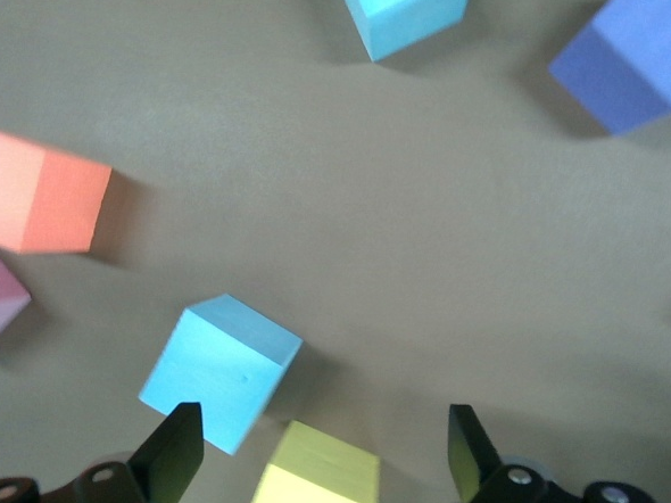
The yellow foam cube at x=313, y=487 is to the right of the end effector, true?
no

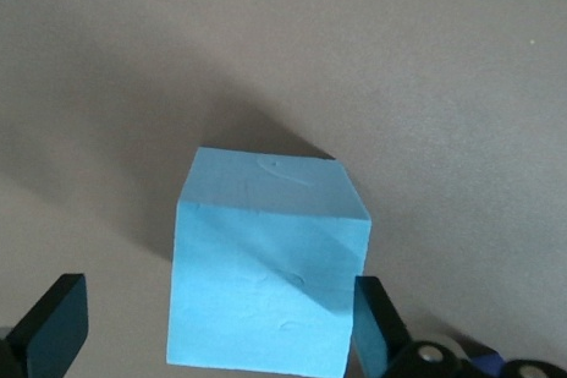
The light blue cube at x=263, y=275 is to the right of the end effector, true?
yes

